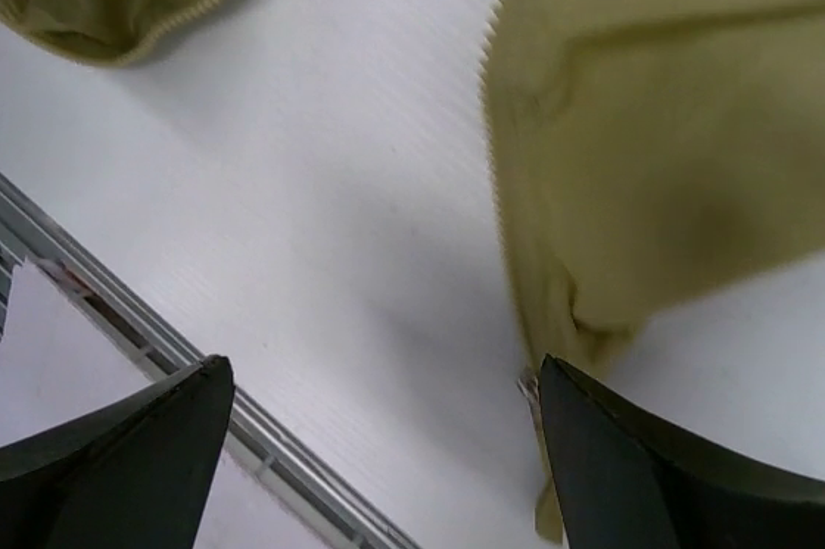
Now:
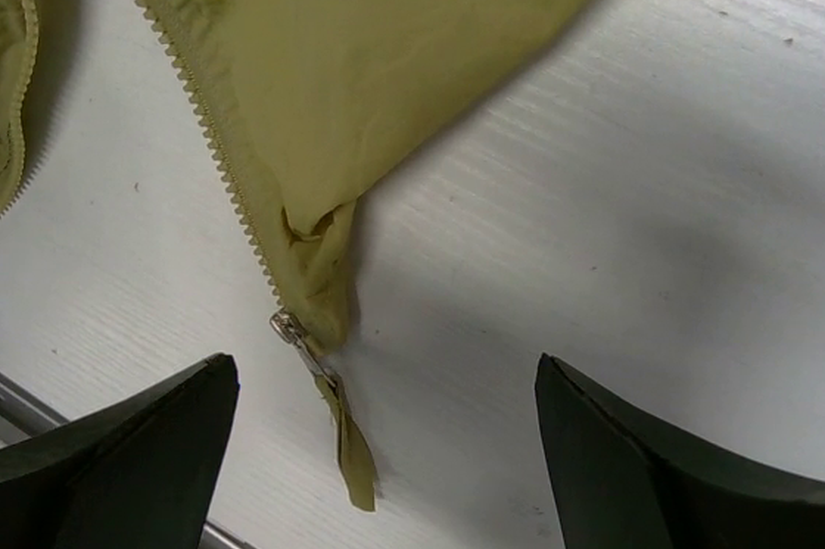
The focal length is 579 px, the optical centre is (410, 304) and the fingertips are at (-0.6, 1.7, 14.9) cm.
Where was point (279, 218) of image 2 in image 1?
[563, 306]
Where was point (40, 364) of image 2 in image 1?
[245, 350]
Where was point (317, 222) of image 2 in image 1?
[613, 329]
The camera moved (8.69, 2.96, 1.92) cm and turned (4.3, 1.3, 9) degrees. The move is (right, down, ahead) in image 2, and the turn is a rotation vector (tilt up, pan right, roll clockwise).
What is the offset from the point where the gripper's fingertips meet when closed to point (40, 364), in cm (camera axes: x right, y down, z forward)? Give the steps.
In image 1: (245, 350)
Lens distortion: small
With the camera's turn undone = (245, 350) rotated by (-4.3, -1.3, -9) degrees = (242, 421)
Disparity in x = 242 − 40 = 202 px
Pixels from centre = 242 − 410 = -168 px
Depth = (focal length × move right − pixels from centre × move ahead) ÷ disparity = (579 × 8.69 − (-168) × 1.92) ÷ 202 = (5031.51 − (-322.56)) ÷ 202 = 5354.07 ÷ 202 = 26.5 cm
Right of the camera ≈ -17.1 cm
Down from the camera ≈ 2.8 cm
From the fingertips = (right, down, depth) − fingertips = (-17.1, 2.8, 26.5) − (-0.6, 1.7, 14.9) = (-16.5, 1.1, 11.6) cm
Would the fingertips close on that exact spot? no
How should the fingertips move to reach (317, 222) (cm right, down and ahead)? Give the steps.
In image 1: (613, 329)
Lens distortion: small
With the camera's turn undone = (613, 329) rotated by (-4.3, -1.3, -9) degrees = (604, 341)
Disparity in x = 604 − 317 = 287 px
Pixels from centre = 604 − 410 = 194 px
Depth = (focal length × move right − pixels from centre × move ahead) ÷ disparity = (579 × 8.69 − 194 × 1.92) ÷ 287 = (5031.51 − 372.48) ÷ 287 = 4659.03 ÷ 287 = 16.2 cm
Right of the camera = (x − centre x) × depth ÷ focal length = (317 − 410) × 16.2 ÷ 579 = -2.6 cm
Down from the camera = (y − centre y) × depth ÷ focal length = (222 − 304) × 16.2 ÷ 579 = -2.3 cm
From the fingertips = (right, down, depth) − fingertips = (-2.6, -2.3, 16.2) − (-0.6, 1.7, 14.9) = (-2.0, -4.0, 1.3) cm
Would the fingertips close on that exact spot? no
